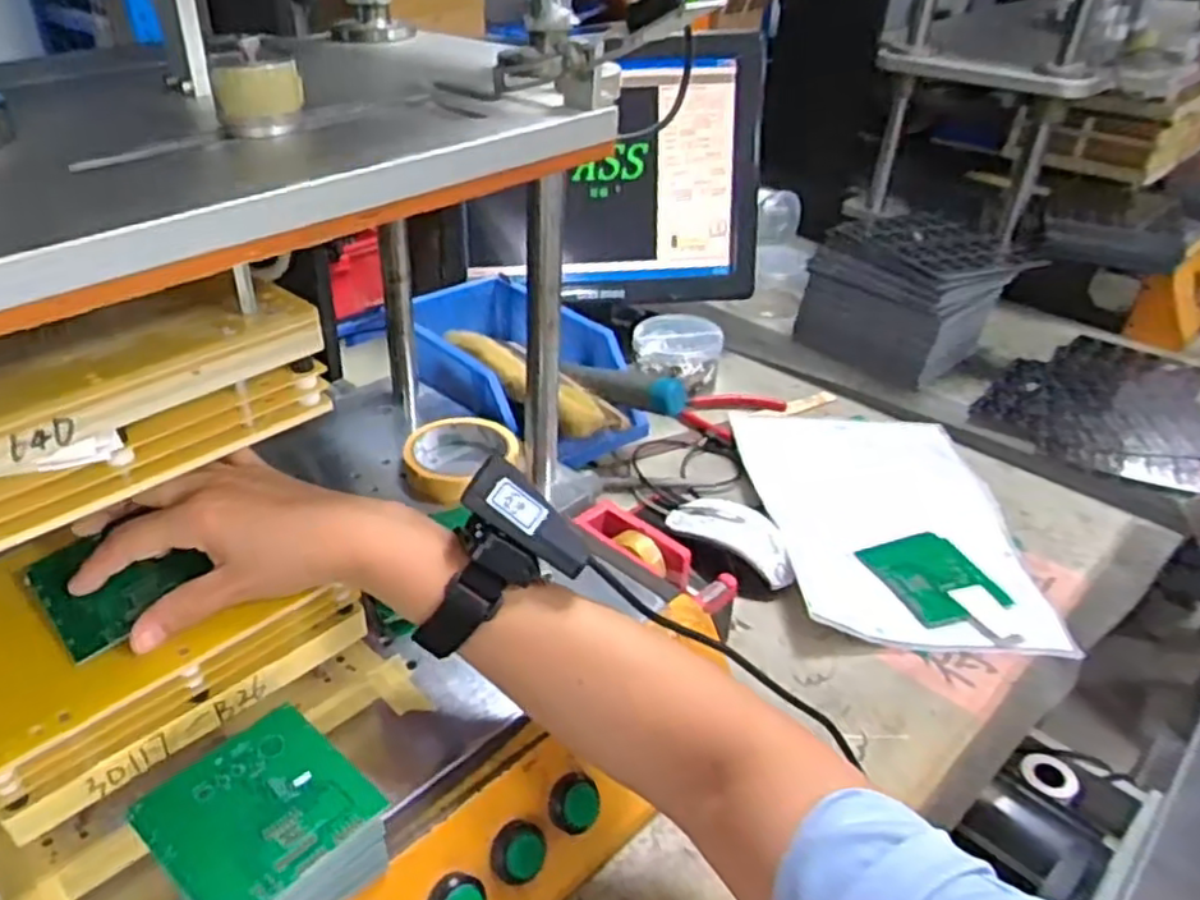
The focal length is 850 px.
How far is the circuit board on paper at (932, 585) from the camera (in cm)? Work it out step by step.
Endpoints: (855, 551), (1013, 604)
Real size: about 13.6 cm
Size in the image = sqrt((1013 - 855)^2 + (604 - 551)^2) = 167 px
Depth = focal length * real size / size in the image = 850 * 13.6 / 167 = 69.2 cm
